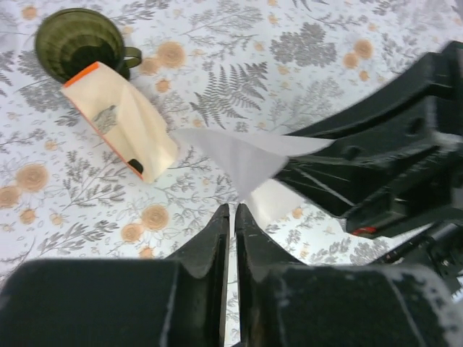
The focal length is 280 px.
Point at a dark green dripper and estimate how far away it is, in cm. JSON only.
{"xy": [76, 42], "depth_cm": 39.0}
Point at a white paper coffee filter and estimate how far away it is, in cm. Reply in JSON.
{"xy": [246, 155], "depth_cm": 19.4}
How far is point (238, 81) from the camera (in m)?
0.484
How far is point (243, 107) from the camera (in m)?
0.481
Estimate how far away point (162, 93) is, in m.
0.455
